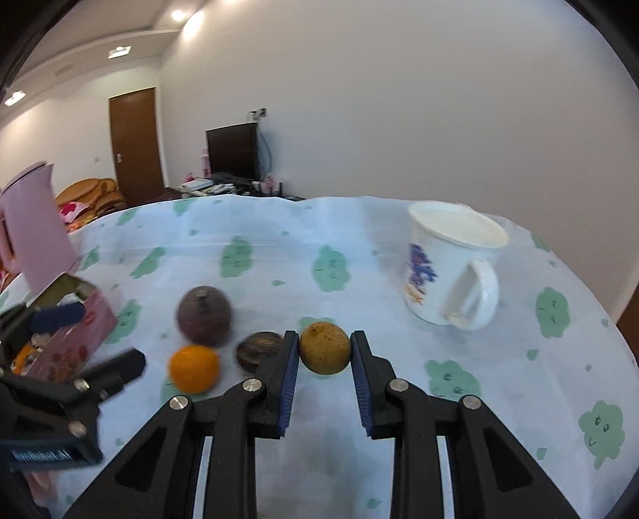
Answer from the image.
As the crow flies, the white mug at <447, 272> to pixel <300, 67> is one thousand five hundred eighty-nine millimetres.
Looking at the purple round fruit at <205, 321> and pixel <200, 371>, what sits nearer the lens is pixel <200, 371>.
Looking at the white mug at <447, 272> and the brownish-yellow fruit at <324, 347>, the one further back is the white mug.
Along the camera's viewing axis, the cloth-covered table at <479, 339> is one hundred ninety-five millimetres out.
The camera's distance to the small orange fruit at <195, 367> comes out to one hundred forty-four millimetres.
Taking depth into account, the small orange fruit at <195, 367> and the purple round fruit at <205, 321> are thirty-nine millimetres apart.
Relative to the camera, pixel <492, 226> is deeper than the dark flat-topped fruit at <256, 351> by twenty-six millimetres.
